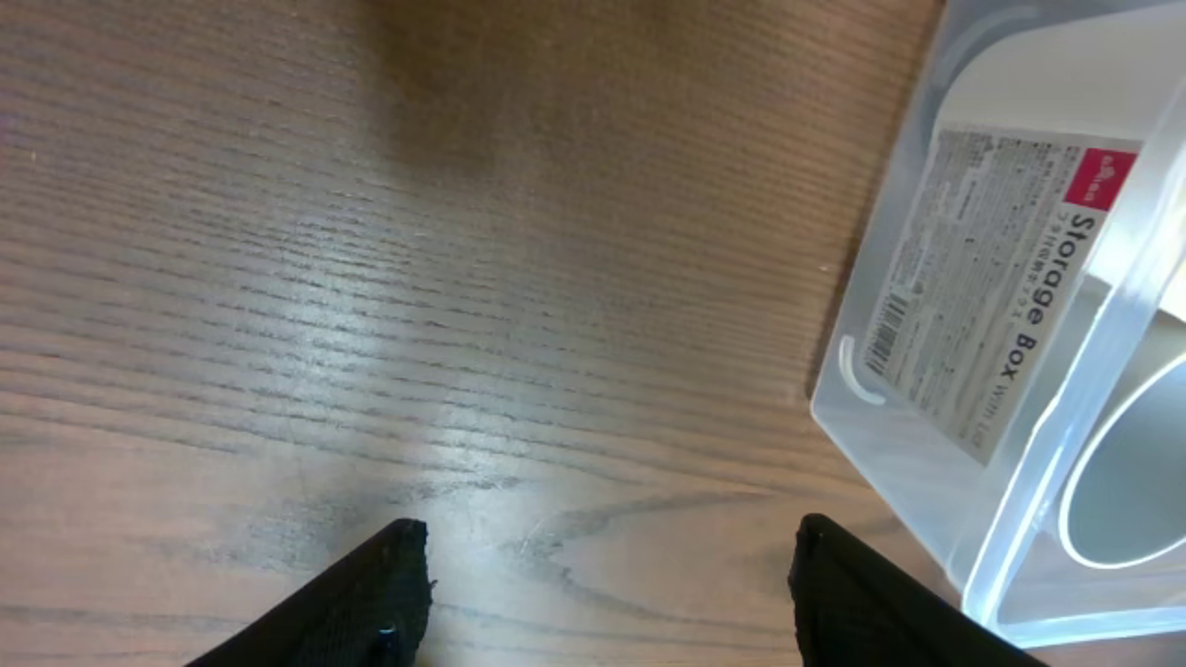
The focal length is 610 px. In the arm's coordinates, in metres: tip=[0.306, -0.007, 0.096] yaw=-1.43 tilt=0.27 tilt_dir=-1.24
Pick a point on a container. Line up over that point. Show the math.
Container: pixel (1003, 373)
Spot straight below the gripper: (512, 312)
Error right in the picture ≈ 0.110 m
Error up in the picture ≈ 0.004 m
Picture right, in the arm's axes = (cos(yaw), sin(yaw)) = (cos(-1.43), sin(-1.43)) = (0.140, -0.990)
Picture up, in the arm's axes = (-sin(yaw), cos(yaw)) = (0.990, 0.140)
Move = error right × picture right + error up × picture up = 0.110 × (0.140, -0.990) + 0.004 × (0.990, 0.140) = (0.019, -0.108) m
New position = tip + move = (0.306, -0.007) + (0.019, -0.108) = (0.325, -0.115) m
Distance to move = √(0.019² + (-0.108)²) = 0.110 m
Already lined up (within 0.02 m)? 0.110 ≥ 0.02, so no
